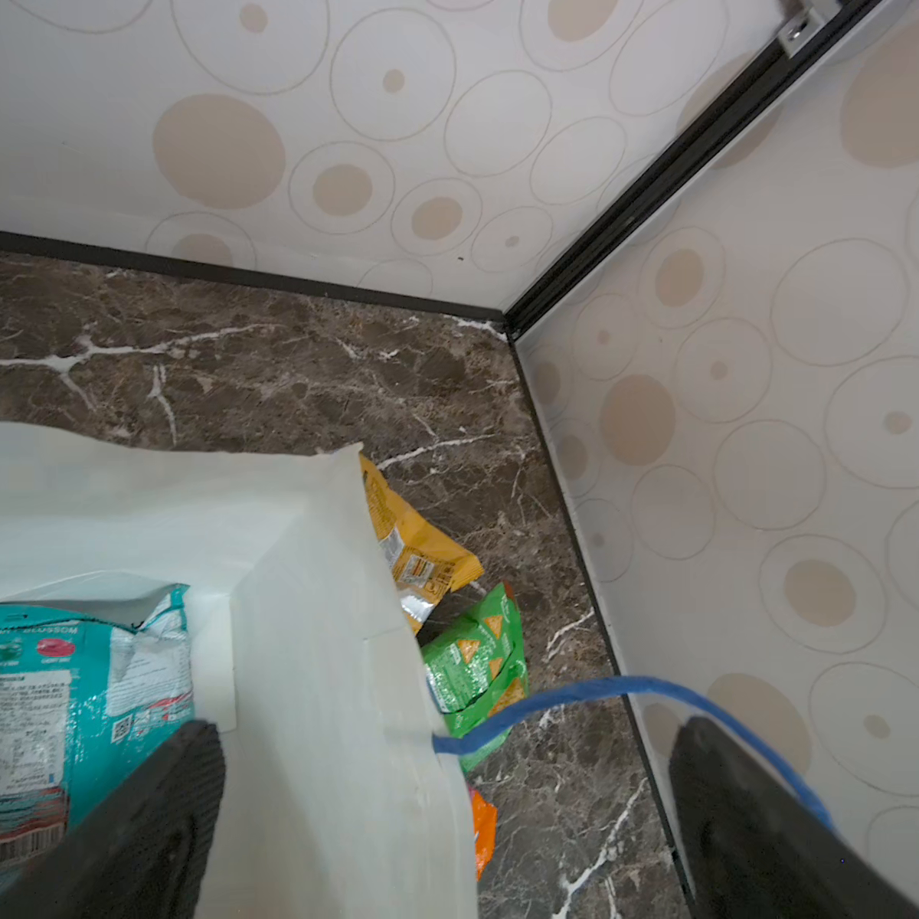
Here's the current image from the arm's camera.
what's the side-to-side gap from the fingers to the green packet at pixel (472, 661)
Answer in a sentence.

Compared with the fingertips, the green packet at pixel (472, 661) sits off to the side by 0.026m right.

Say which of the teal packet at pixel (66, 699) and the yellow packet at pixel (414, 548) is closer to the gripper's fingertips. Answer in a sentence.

Comparing distances from the fingertips to the teal packet at pixel (66, 699) and to the yellow packet at pixel (414, 548), the shorter one belongs to the teal packet.

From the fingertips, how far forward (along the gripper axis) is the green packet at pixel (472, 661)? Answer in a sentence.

For the fingertips to be even with the green packet at pixel (472, 661), the arm must advance 0.245m.

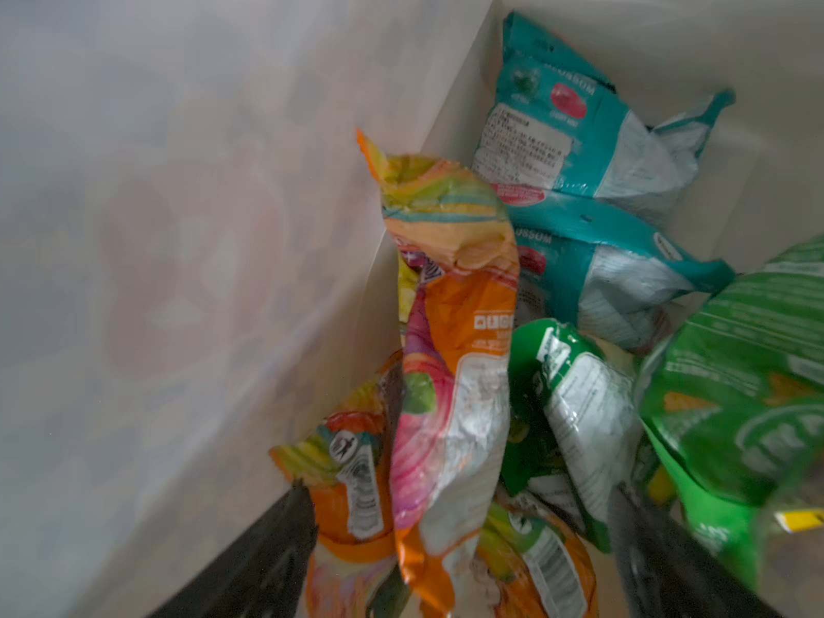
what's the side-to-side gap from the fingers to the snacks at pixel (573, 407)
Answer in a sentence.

Compared with the fingertips, the snacks at pixel (573, 407) sits off to the side by 0.045m right.

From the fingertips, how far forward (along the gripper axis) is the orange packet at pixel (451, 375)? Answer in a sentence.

For the fingertips to be even with the orange packet at pixel (451, 375), the arm must advance 0.018m.

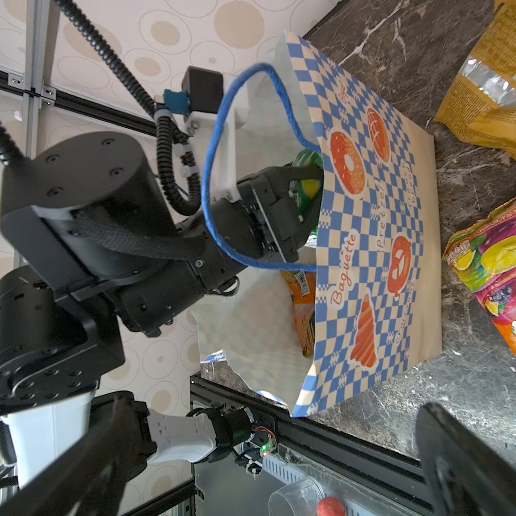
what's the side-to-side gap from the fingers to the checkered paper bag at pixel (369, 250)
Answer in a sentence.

Compared with the fingertips, the checkered paper bag at pixel (369, 250) sits off to the side by 0.075m right.

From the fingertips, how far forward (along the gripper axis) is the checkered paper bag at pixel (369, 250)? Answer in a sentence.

For the fingertips to be even with the checkered paper bag at pixel (369, 250), the arm must advance 0.145m.

